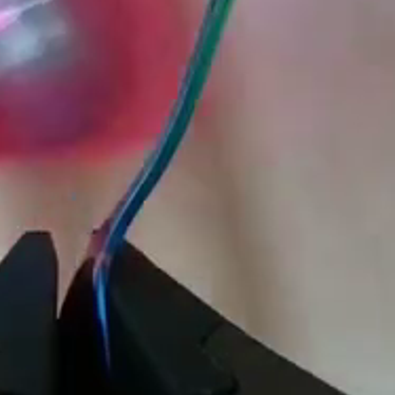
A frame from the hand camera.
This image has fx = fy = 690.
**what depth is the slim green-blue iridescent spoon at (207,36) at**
22.7 cm

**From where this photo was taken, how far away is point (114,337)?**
8.0 cm

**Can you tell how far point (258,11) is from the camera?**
22.5 cm

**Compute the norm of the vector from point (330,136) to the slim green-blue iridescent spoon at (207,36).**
4.9 cm

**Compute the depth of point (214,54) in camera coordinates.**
22.7 cm

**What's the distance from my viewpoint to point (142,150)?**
23.1 cm

